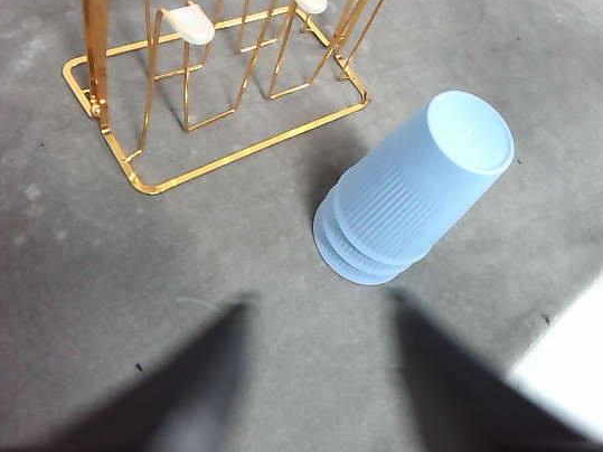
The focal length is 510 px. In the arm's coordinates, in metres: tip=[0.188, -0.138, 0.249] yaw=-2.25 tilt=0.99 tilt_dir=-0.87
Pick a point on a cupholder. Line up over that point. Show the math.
Cupholder: at (95, 27)
Where the gripper would land: (216, 446)
Offset right in the image ≈ -0.109 m
Offset up in the image ≈ 0.206 m
Image right, in the arm's axes = (cos(yaw), sin(yaw)) = (cos(-2.25), sin(-2.25)) = (-0.628, -0.778)
Image up, in the arm's axes = (-sin(yaw), cos(yaw)) = (0.778, -0.628)
Move = offset right · image right + offset up · image up = -0.109 · (-0.628, -0.778) + 0.206 · (0.778, -0.628) = (0.229, -0.045) m
Target = tip + move = (0.188, -0.138) + (0.229, -0.045) = (0.417, -0.183) m
Length of the move = √(0.229² + (-0.045)²) = 0.233 m
Lined up to begin with (within 0.02 m)? 0.233 ≥ 0.02, so no
